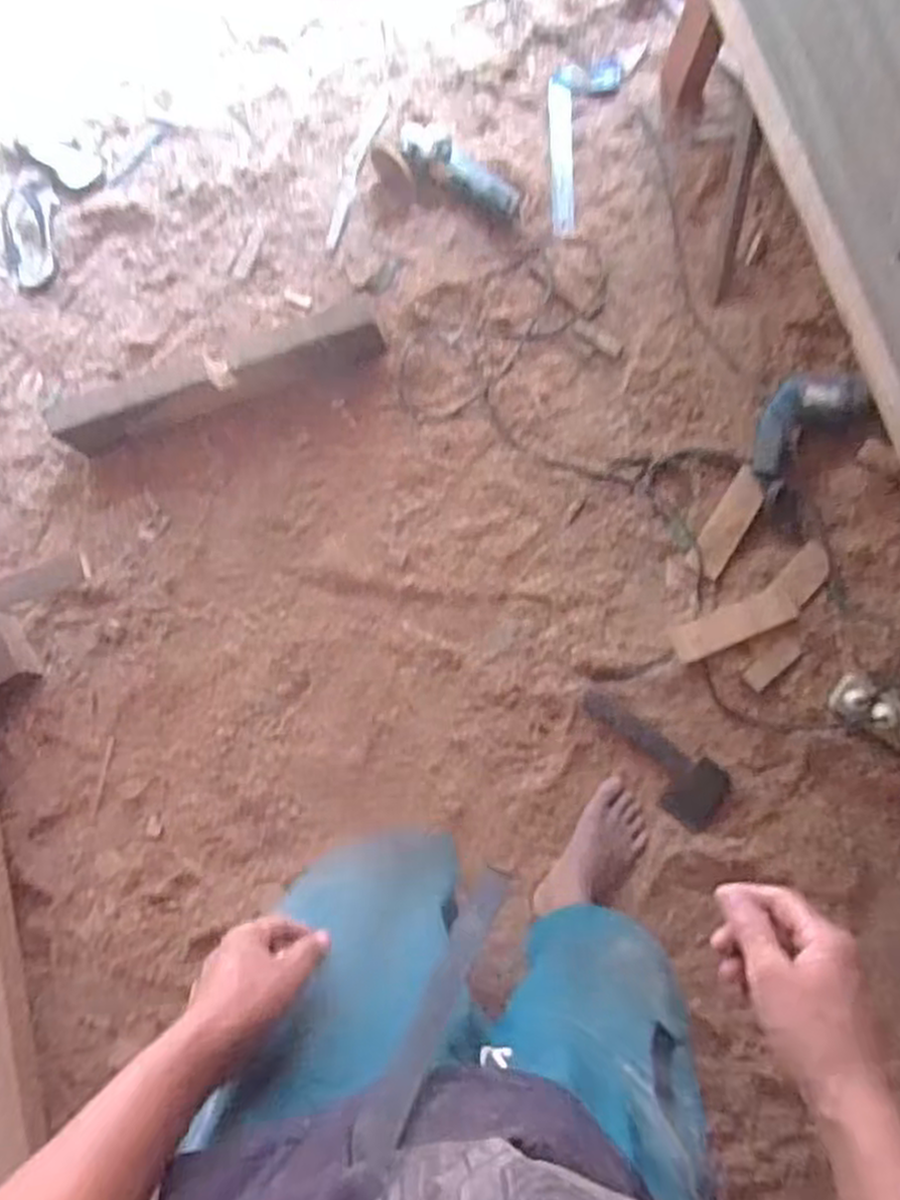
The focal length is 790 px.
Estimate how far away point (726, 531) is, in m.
1.29
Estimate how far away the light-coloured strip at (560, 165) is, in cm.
136.8
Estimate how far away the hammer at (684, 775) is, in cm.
128.1
